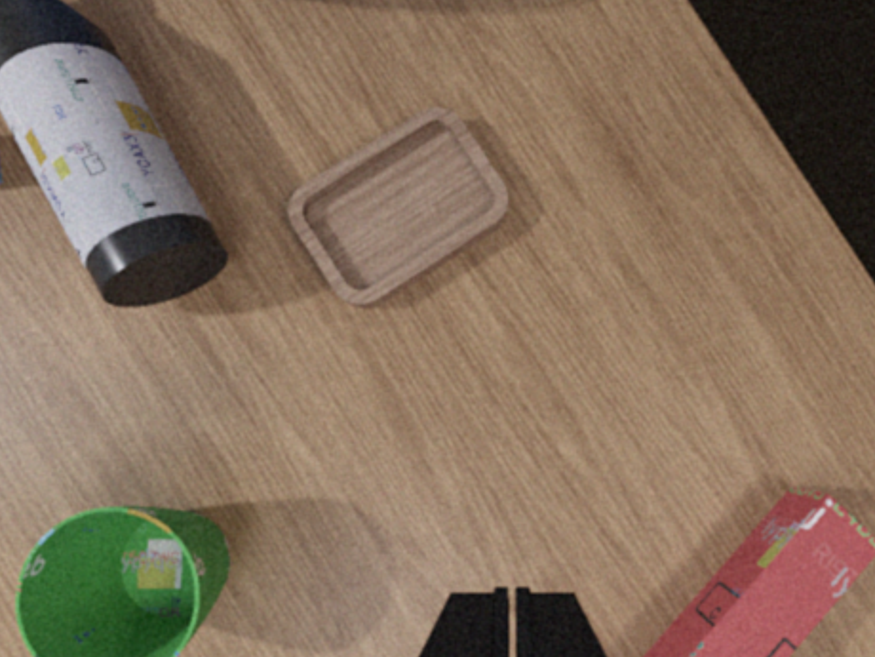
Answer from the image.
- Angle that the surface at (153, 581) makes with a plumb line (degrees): 90
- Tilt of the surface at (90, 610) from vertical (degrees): 12
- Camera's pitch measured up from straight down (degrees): 9
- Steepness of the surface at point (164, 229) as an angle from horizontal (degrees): 35
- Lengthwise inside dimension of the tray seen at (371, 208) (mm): 85
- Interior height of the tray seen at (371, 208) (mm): 8
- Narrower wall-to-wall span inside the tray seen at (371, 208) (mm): 53
